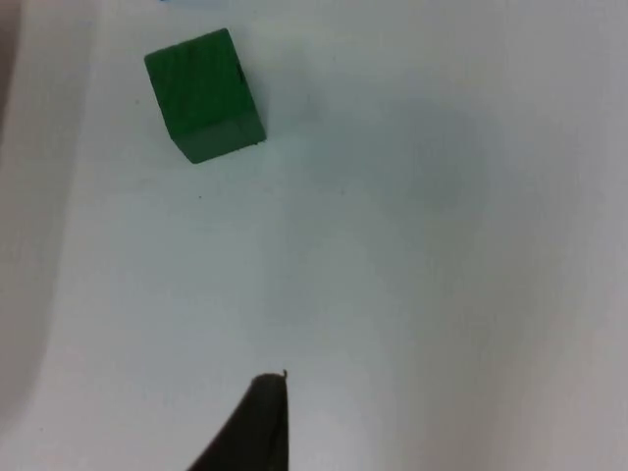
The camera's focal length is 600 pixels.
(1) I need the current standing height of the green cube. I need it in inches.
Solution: ~2.0 inches.
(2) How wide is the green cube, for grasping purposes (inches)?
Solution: ~1.9 inches.
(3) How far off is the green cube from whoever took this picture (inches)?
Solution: ~12.8 inches.
